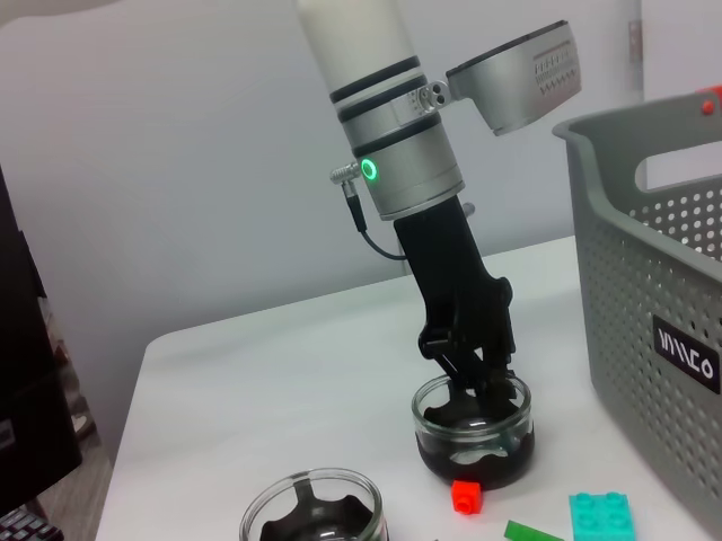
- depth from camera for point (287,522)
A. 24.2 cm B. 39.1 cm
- B
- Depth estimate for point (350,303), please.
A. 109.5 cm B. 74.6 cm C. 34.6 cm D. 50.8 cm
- B
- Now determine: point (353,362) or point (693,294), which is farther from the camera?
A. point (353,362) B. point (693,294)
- A
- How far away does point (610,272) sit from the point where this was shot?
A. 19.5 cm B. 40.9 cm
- B
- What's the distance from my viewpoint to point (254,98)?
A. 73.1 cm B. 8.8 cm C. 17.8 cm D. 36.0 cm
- A
